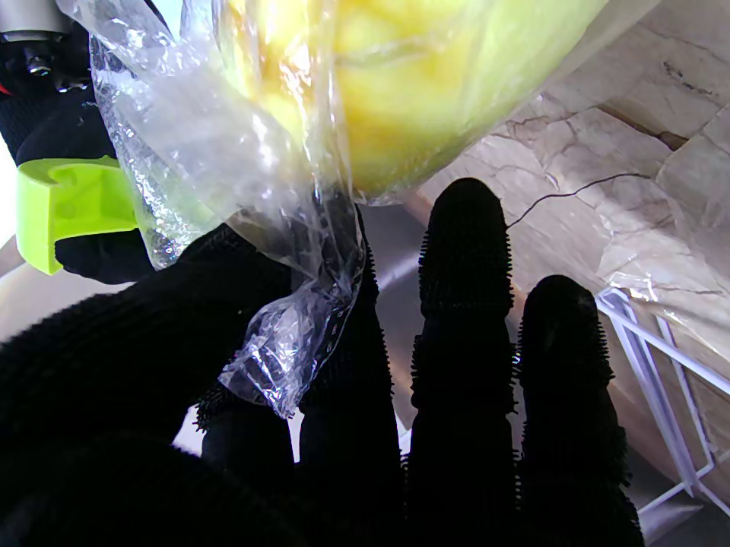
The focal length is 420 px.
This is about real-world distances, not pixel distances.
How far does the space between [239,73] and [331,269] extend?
0.048 metres

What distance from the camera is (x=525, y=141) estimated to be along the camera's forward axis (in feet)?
0.752

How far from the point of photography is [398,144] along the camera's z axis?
0.315 feet

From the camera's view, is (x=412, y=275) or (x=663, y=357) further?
(x=412, y=275)

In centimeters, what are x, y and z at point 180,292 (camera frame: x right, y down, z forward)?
(-3.1, 0.3, 7.0)

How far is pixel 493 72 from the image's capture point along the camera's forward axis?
8.8 centimetres

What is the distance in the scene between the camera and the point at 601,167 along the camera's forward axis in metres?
0.183

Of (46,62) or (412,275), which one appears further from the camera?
(412,275)

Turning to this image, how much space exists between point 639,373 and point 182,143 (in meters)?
0.273

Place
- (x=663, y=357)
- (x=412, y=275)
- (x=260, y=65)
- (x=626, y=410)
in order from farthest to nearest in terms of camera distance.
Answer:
(x=412, y=275), (x=626, y=410), (x=663, y=357), (x=260, y=65)

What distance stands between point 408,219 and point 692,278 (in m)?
0.465

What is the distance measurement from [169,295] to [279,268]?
30 mm

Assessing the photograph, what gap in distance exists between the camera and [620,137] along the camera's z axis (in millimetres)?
162

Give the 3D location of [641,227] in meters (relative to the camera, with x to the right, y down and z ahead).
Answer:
(0.125, -0.021, 0.187)

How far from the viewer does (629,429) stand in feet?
1.387

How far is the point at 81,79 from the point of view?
0.722 feet

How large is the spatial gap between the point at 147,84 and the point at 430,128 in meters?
0.067

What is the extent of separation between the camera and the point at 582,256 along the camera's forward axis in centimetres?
26.7

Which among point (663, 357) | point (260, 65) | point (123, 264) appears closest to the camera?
point (260, 65)

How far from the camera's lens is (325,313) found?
0.104 m

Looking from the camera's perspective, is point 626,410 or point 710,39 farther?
point 626,410

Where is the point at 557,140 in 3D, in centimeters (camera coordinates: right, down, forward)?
(9.2, -6.4, 20.0)
